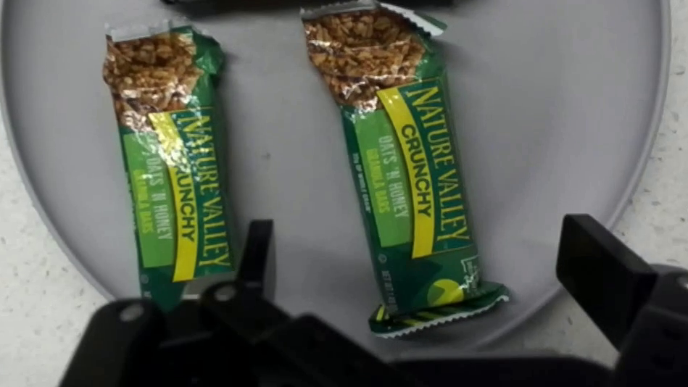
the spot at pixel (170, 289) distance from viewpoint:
8.1 in
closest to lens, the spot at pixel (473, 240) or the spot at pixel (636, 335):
the spot at pixel (636, 335)
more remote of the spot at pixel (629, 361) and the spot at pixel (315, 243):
the spot at pixel (315, 243)
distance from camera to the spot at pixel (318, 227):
9.1 in
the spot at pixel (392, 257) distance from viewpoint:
8.0 in
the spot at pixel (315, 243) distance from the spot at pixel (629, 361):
6.2 in
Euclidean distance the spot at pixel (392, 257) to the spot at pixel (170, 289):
3.5 in
